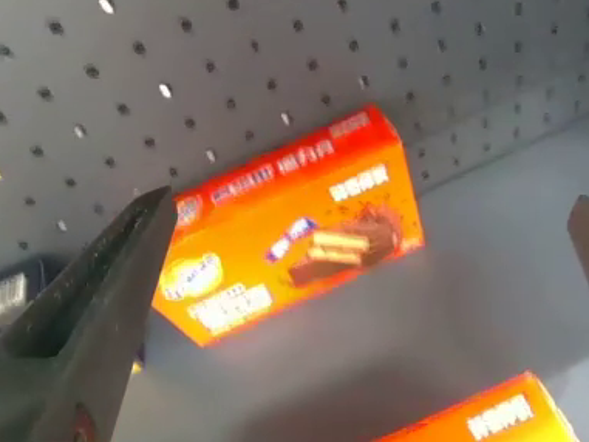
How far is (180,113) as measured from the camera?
0.863ft

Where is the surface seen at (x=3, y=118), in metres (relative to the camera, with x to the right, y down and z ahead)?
(-0.131, -0.046, 0.239)

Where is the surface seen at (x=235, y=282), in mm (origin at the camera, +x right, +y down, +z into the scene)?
(-36, 39, 322)

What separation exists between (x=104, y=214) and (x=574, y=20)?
0.31 m

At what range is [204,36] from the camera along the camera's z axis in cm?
24.0

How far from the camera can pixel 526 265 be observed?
0.32 metres

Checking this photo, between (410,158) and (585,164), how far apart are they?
12.7 centimetres

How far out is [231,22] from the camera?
0.784 feet

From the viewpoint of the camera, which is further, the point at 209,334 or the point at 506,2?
the point at 209,334

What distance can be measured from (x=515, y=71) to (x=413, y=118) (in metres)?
0.07

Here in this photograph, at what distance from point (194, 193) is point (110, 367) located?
21.6 centimetres

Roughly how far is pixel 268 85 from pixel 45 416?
0.22 metres

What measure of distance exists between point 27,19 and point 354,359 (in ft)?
0.81

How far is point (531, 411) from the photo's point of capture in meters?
0.18

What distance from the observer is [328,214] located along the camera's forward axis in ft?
1.00

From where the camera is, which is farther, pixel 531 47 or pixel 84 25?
pixel 531 47

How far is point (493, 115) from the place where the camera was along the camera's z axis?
342 millimetres

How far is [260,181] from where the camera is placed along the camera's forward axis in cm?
29.3

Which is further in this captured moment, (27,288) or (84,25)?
(27,288)

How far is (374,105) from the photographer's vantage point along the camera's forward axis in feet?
1.00

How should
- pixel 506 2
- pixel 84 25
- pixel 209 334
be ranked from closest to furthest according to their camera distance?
pixel 84 25 < pixel 506 2 < pixel 209 334

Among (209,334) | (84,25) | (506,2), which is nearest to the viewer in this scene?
(84,25)

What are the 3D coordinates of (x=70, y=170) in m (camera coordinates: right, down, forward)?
(-0.113, -0.025, 0.264)
